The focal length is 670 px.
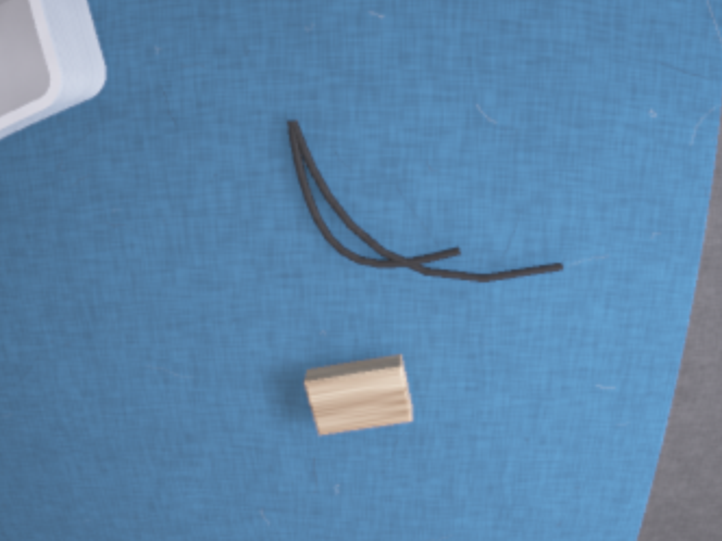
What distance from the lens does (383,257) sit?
13.68 inches

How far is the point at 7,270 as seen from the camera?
14.20 inches

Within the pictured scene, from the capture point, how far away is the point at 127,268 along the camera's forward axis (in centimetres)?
35.7

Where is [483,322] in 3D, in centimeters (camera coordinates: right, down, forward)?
(6.6, 2.8, 35.6)

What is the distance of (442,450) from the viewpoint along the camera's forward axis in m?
0.383

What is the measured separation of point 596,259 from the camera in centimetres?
34.0

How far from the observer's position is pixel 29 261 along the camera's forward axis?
0.358 metres

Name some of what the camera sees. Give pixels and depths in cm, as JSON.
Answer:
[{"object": "block", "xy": [359, 394], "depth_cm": 35.4}]

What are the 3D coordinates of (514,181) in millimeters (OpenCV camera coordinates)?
(77, -46, 330)

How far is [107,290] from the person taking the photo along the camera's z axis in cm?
36.2

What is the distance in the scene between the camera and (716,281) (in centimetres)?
114.2
